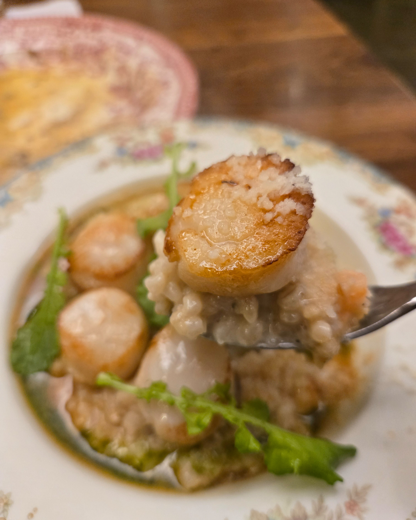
the seared scallop at x=241, y=226 aperture needed: 0.04 metres
distance the seared scallop at x=241, y=226 to the green herb garnish at x=254, y=416: 0.06 metres
the green herb garnish at x=254, y=416/the seared scallop at x=241, y=226 closer to camera: the seared scallop
